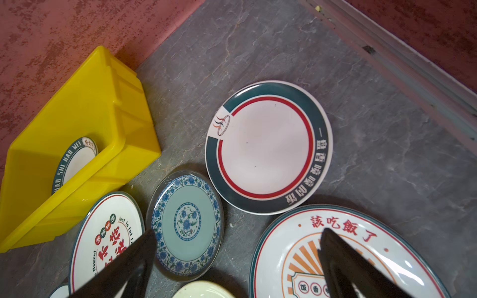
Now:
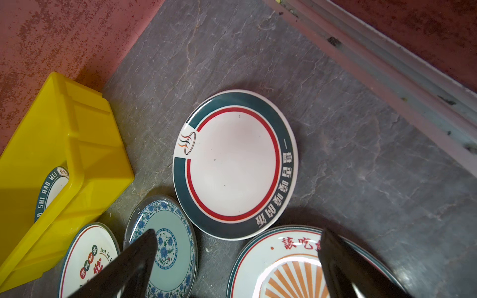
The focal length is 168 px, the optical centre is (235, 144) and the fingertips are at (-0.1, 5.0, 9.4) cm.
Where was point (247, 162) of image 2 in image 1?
[279, 147]
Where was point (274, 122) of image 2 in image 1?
[310, 112]
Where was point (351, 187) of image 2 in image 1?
[380, 176]
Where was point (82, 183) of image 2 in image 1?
[122, 147]
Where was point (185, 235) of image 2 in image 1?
[210, 209]
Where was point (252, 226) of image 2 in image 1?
[281, 203]
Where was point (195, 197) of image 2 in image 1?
[225, 174]
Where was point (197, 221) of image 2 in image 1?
[226, 195]
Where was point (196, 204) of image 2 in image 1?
[225, 180]
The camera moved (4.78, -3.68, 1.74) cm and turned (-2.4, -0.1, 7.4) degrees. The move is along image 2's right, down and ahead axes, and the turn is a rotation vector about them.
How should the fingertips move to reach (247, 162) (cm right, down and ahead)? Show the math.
Same point in image 1: (279, 147)
Lens distortion: small
Without the rotation = (279, 147) rotated by (2.4, 0.1, -7.4) degrees = (279, 134)
Parallax in x = 279 − 247 = 32 px
Pixels from centre = 279 − 235 = 44 px
Depth = (focal length × move right − pixels from centre × move ahead) ÷ parallax = (168 × 4.78 − 44 × 1.74) ÷ 32 = (803.04 − 76.56) ÷ 32 = 726.48 ÷ 32 = 22.7 cm
Right of the camera = (x − centre x) × depth ÷ focal length = (247 − 235) × 22.7 ÷ 168 = 1.6 cm
Down from the camera = (y − centre y) × depth ÷ focal length = (162 − 144) × 22.7 ÷ 168 = 2.4 cm
Offset = (right, down, depth) − fingertips = (1.6, 2.4, 22.7) − (-0.1, 5.0, 9.4) = (1.7, -2.6, 13.3) cm
Would the fingertips close on that exact spot? no
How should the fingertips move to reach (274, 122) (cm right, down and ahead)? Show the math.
Same point in image 1: (310, 112)
Lens distortion: small
Without the rotation = (310, 112) rotated by (2.4, 0.1, -7.4) degrees = (306, 95)
Parallax in x = 306 − 274 = 32 px
Pixels from centre = 306 − 235 = 71 px
Depth = (focal length × move right − pixels from centre × move ahead) ÷ parallax = (168 × 4.78 − 71 × 1.74) ÷ 32 = (803.04 − 123.54) ÷ 32 = 679.5 ÷ 32 = 21.2 cm
Right of the camera = (x − centre x) × depth ÷ focal length = (274 − 235) × 21.2 ÷ 168 = 4.9 cm
Down from the camera = (y − centre y) × depth ÷ focal length = (122 − 144) × 21.2 ÷ 168 = -2.8 cm
Offset = (right, down, depth) − fingertips = (4.9, -2.8, 21.2) − (-0.1, 5.0, 9.4) = (5.0, -7.8, 11.8) cm
Would the fingertips close on that exact spot? no
